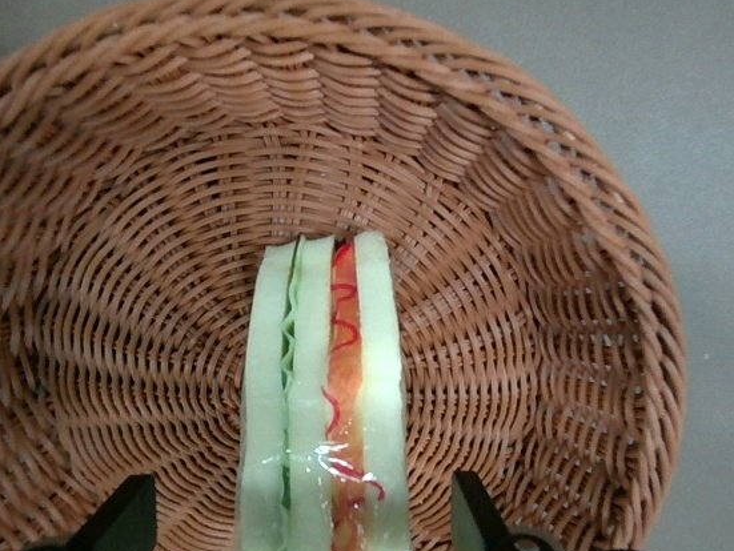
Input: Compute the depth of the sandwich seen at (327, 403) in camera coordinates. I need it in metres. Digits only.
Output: 0.155
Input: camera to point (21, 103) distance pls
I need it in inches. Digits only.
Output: 6.2
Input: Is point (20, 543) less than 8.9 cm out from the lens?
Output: Nope.
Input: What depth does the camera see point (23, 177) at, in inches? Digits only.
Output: 7.1
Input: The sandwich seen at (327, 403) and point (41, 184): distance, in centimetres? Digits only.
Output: 13.0
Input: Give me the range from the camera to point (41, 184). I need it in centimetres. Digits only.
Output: 18.6
